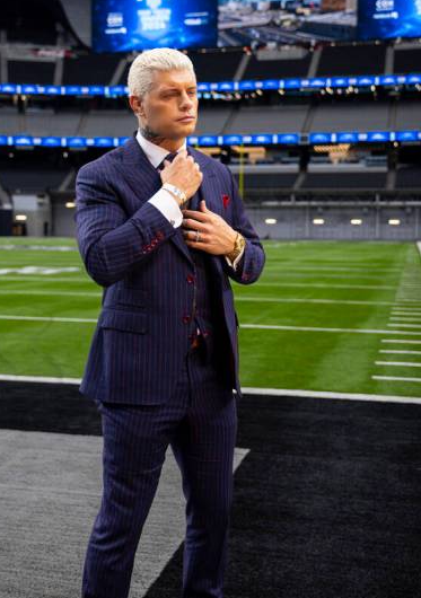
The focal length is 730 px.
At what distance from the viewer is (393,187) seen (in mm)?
55017

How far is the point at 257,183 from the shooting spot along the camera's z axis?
190 ft

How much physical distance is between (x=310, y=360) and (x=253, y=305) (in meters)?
4.76

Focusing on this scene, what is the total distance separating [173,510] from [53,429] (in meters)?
1.64

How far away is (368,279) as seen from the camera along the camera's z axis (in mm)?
17814

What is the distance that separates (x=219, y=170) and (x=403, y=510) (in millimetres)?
2186

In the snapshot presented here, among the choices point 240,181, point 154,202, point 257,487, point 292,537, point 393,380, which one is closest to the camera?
point 154,202

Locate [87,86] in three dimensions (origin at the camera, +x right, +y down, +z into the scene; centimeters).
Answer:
(-1044, -1804, 6190)

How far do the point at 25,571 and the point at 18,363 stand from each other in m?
4.54

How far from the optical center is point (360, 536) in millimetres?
3491

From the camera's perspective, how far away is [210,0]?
56235 millimetres

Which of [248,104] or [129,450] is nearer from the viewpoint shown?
[129,450]

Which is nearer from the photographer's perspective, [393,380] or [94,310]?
[393,380]

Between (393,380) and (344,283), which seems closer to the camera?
(393,380)

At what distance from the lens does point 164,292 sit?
228 cm

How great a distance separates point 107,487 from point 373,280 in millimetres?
15758

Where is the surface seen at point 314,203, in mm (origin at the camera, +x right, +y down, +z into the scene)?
(7762, -7148, 55402)

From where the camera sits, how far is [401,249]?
35.8m

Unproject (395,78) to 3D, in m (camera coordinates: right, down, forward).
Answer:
(14.10, -16.84, 56.70)

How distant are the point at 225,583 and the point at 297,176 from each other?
186 feet

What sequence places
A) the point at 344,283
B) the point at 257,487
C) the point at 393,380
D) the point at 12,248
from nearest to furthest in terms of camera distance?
the point at 257,487 < the point at 393,380 < the point at 344,283 < the point at 12,248

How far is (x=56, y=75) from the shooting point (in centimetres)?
6340

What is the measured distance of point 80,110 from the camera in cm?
6420
